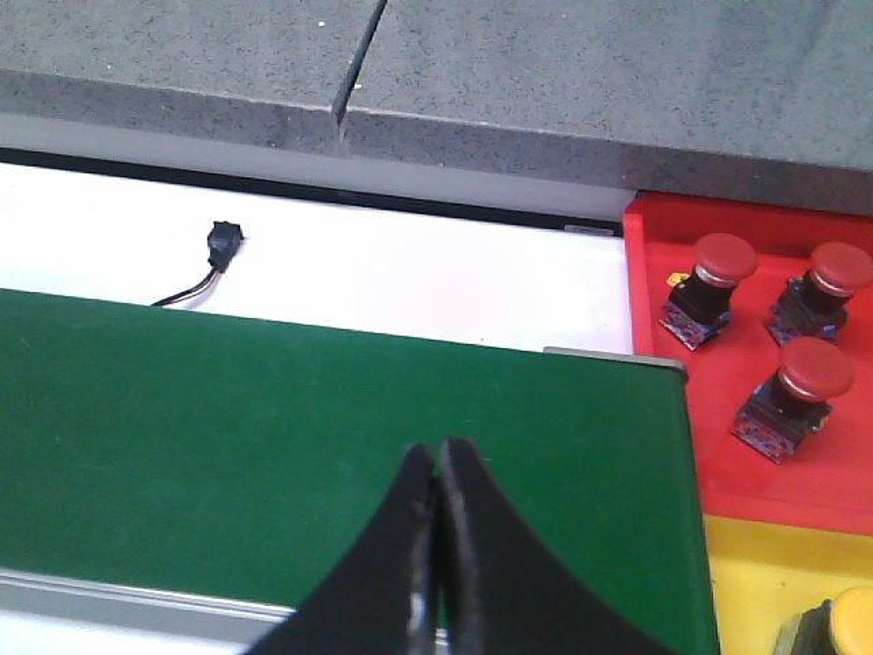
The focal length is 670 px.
<question>does the small black connector @ [225, 238] fall within 1000 mm of gripper tips
(yes/no)</question>
<answer>yes</answer>
<question>Tell me the horizontal and vertical moves to align the end effector with the yellow tray @ [774, 572]. Answer in mm. Number only. Use signs: + is right and down.</question>
<answer>(180, 189)</answer>
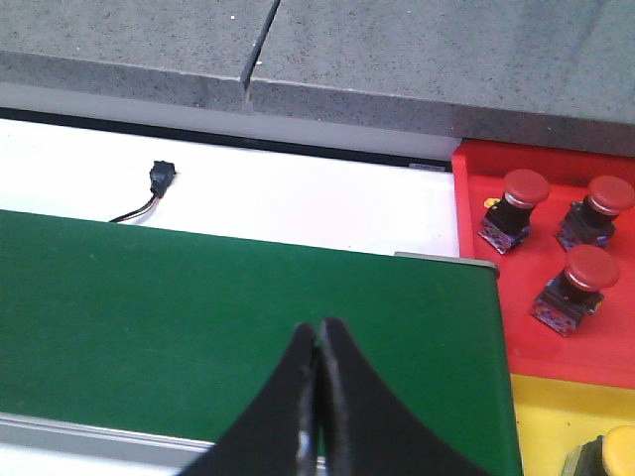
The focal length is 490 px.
<question>does the yellow cap @ [618, 445] fall within 100 mm of gripper tips
(yes/no)</question>
<answer>no</answer>
<question>Tell me the horizontal and vertical moves to align the end effector with the yellow tray @ [561, 416]. Answer in mm. Number only. Positive means right and down.</question>
<answer>(179, 189)</answer>
